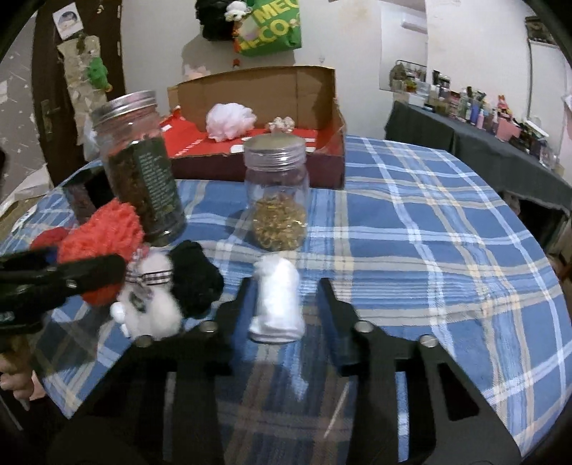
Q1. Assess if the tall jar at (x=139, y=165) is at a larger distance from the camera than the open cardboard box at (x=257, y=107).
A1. no

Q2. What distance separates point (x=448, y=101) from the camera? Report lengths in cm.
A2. That's 74.3 cm.

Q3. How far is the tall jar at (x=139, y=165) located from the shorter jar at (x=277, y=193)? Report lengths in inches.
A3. Approximately 4.0 in.

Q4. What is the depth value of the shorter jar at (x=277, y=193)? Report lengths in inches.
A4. 5.4 in or so.

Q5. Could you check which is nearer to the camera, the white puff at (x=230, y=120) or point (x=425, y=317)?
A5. Should be point (x=425, y=317).

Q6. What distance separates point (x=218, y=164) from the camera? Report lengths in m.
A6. Roughly 0.225 m.

